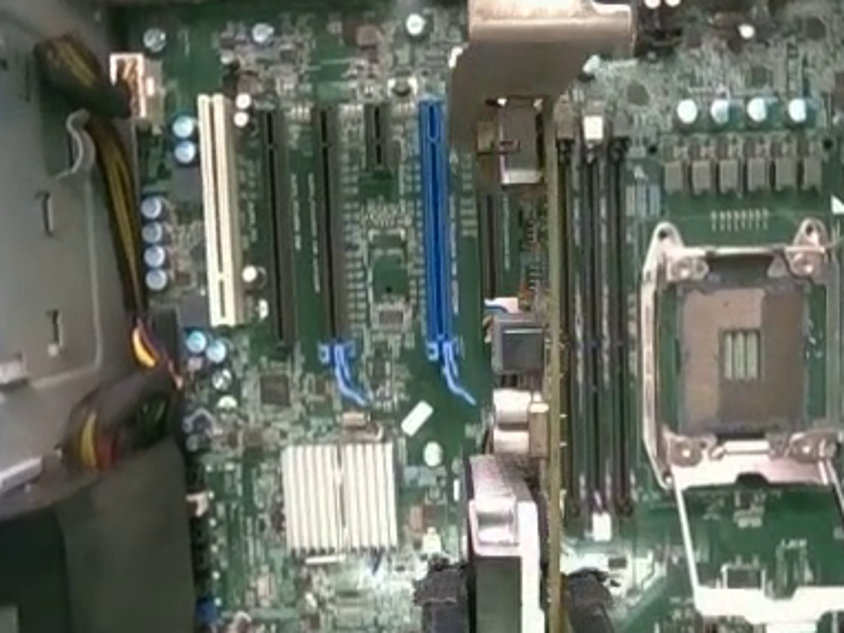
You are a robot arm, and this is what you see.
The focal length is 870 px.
In the image, to move the processor socket at pixel (739, 367) to the motherboard at pixel (763, 197), is the direction down or up?
up
Does the processor socket at pixel (739, 367) have a width larger than 60 mm?
yep
Camera stays still; the processor socket at pixel (739, 367) moves. Right or left to be horizontally centred?
left
